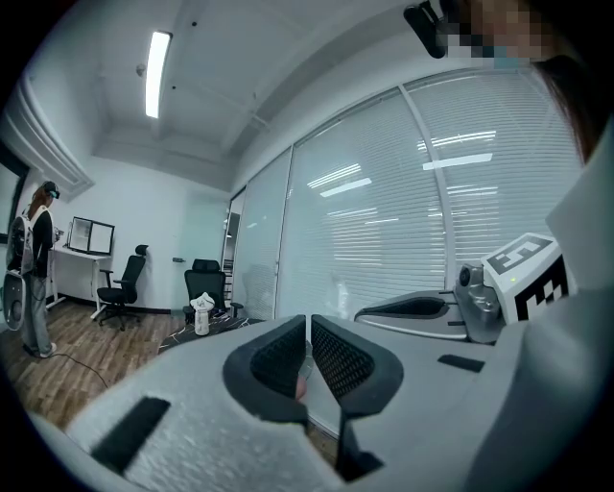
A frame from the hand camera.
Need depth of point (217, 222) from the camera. ~2.57 metres
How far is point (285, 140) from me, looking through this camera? ~1.53 metres
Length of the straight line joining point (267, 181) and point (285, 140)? ~0.55 metres
